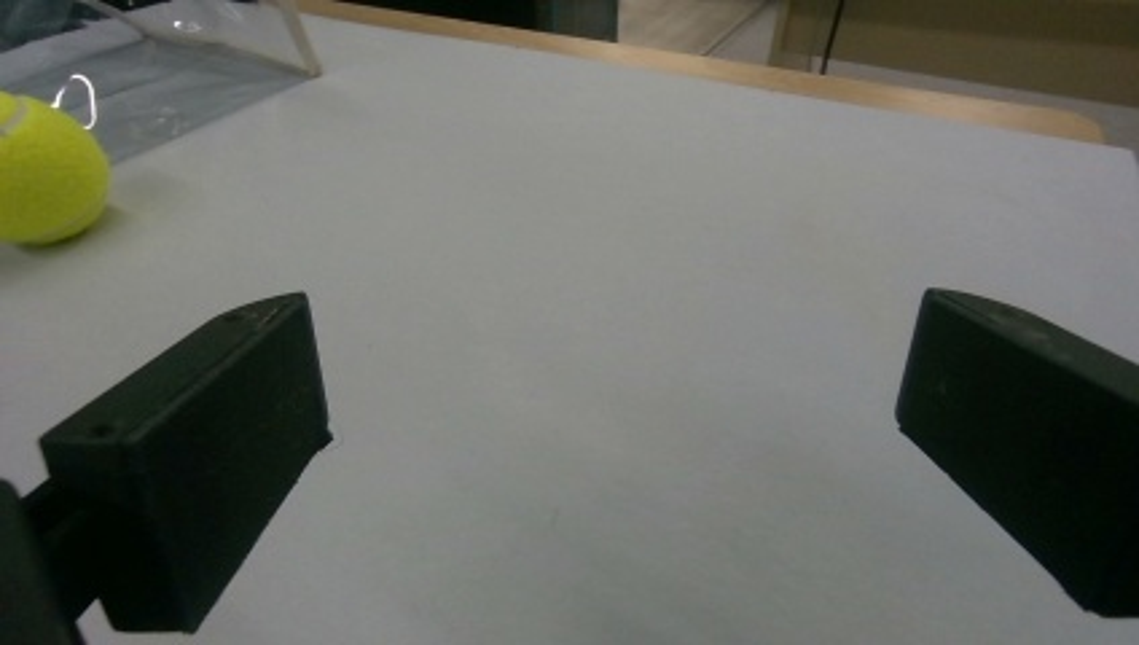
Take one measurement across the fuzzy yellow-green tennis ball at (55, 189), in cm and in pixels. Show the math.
True size ≈ 5.8 cm
Endpoints: (55, 111), (55, 240)
Size in the image = 240 - 111 = 129 px
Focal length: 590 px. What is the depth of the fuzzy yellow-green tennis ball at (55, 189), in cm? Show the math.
Distance = focal length * true size / size in the image = 590 * 5.8 / 129 = 26.5 cm
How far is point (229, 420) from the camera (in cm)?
6.8
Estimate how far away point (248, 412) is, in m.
0.071
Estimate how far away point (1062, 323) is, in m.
0.219
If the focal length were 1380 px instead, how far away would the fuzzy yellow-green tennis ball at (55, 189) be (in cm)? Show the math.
Distance = focal length * true size / size in the image = 1380 * 5.8 / 129 = 62.0 cm
